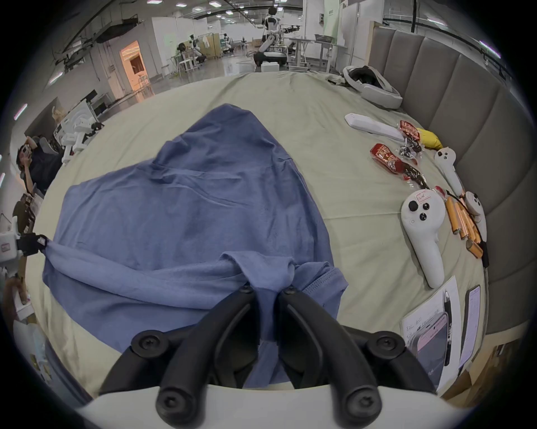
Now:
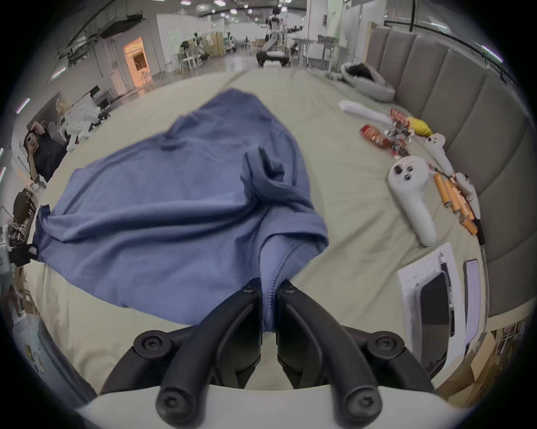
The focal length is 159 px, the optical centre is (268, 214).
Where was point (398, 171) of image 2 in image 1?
[413, 207]
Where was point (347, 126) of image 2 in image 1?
[356, 145]
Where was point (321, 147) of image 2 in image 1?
[330, 179]
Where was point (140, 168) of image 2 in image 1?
[128, 204]
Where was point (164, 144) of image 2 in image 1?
[152, 176]
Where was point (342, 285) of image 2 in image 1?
hidden
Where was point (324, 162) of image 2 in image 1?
[334, 201]
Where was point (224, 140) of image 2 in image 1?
[218, 173]
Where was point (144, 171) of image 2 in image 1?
[133, 209]
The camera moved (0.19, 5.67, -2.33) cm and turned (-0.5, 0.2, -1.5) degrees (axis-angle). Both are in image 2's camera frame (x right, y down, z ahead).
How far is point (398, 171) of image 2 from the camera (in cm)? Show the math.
Same point in image 1: (413, 207)
Lens distortion: too large to triangulate
Estimated depth ≈ 17.7 cm
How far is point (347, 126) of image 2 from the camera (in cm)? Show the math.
Same point in image 1: (356, 145)
Lens distortion: too large to triangulate
Estimated depth ≈ 26.0 cm
